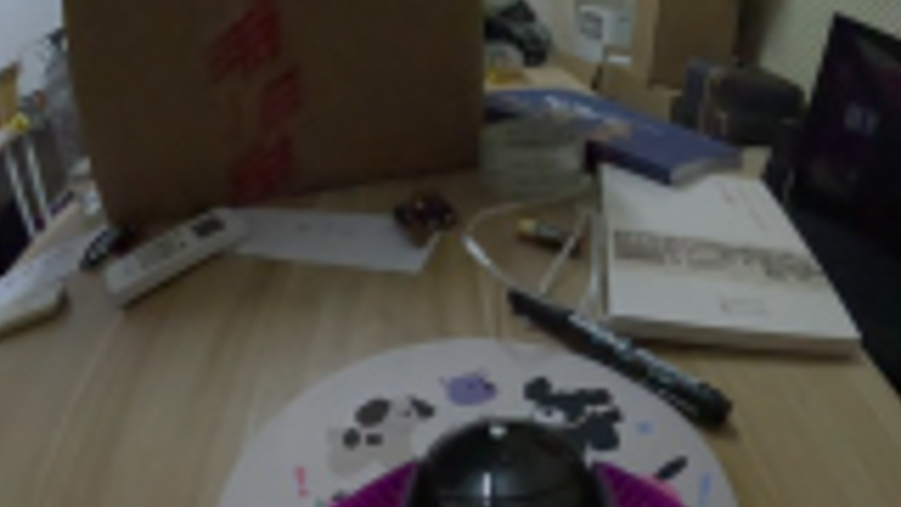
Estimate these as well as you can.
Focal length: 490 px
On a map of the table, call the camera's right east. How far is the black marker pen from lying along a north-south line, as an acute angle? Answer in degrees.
about 40°
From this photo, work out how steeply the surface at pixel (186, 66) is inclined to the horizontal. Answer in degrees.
about 88°
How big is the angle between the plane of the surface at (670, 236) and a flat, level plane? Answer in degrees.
about 3°
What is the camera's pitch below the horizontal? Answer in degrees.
about 32°
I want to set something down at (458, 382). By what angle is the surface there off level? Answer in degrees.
about 0°
